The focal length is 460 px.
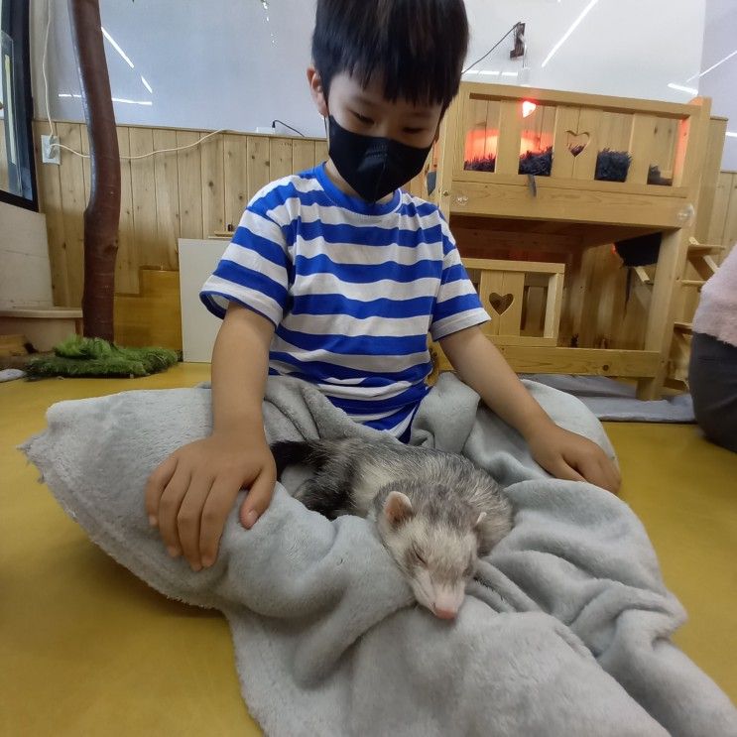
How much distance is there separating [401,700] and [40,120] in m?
3.00

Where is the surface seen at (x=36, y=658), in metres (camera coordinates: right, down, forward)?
(-0.28, 0.24, 0.39)

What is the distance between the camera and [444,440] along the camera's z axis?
0.68 m

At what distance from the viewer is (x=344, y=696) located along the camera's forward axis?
1.14ft

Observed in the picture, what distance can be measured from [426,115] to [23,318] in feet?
6.54

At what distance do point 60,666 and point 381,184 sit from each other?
2.05 ft

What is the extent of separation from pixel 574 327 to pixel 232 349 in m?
1.94

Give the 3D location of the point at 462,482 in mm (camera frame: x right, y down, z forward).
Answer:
(111, 135, 547)

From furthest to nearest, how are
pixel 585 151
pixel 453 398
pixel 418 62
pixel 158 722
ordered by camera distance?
1. pixel 585 151
2. pixel 453 398
3. pixel 418 62
4. pixel 158 722

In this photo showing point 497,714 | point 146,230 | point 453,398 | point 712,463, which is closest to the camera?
point 497,714

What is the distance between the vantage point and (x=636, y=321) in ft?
6.66

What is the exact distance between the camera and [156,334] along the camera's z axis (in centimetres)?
218

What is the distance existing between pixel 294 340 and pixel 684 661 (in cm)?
55

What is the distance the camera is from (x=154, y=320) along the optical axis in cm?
217

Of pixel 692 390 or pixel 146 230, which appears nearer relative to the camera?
pixel 692 390

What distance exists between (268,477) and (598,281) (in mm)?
2080

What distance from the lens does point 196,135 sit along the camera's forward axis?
237cm

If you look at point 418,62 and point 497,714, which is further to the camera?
point 418,62

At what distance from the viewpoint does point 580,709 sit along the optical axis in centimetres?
26

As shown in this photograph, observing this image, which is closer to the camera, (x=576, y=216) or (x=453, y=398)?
(x=453, y=398)

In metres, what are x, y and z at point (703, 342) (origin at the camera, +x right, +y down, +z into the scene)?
(0.77, -0.06, 1.06)

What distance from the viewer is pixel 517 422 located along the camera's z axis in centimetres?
66

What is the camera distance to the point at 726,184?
2.40 m
